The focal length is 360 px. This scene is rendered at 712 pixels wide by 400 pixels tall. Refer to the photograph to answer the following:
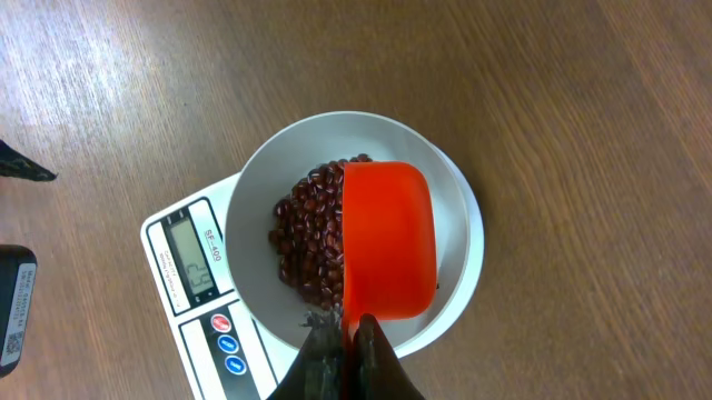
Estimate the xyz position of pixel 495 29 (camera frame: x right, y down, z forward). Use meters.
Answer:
(0.107, -0.128, 0.270)

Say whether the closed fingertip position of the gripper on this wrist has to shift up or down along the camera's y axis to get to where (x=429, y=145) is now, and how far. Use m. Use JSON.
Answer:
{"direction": "up", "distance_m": 0.061}

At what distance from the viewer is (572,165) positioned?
25.2 cm

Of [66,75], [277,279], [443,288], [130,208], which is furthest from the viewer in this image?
[66,75]

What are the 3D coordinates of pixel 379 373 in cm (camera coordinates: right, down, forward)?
(0.5, 3.0, 6.2)

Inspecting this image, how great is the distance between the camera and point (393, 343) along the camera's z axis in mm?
168

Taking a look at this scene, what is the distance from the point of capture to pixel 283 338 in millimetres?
171

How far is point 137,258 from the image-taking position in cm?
27.4

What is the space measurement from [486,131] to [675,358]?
190mm

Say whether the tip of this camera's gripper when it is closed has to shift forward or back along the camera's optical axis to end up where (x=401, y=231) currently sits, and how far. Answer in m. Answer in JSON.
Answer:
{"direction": "forward", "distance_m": 0.021}

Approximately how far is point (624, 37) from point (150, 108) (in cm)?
36.5

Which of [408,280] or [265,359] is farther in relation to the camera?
[265,359]

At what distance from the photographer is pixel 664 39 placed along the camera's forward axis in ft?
0.846

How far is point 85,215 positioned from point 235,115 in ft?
0.471

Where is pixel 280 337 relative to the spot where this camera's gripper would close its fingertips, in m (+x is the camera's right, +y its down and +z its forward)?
(-0.034, 0.031, 0.076)

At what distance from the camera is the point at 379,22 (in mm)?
279

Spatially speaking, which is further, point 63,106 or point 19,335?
point 63,106

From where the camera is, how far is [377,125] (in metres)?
0.184

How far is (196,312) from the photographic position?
246 mm

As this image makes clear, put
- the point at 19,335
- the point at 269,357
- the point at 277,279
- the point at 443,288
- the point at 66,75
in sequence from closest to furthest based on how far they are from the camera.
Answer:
the point at 19,335 → the point at 443,288 → the point at 277,279 → the point at 269,357 → the point at 66,75

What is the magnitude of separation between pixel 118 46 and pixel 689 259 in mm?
456

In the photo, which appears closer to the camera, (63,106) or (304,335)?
(304,335)

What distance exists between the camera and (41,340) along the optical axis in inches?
10.77

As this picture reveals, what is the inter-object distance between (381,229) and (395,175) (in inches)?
0.83

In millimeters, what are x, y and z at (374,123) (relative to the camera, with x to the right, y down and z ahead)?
(11, -38, 184)

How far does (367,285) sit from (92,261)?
0.871 ft

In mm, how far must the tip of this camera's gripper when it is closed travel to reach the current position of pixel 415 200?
47
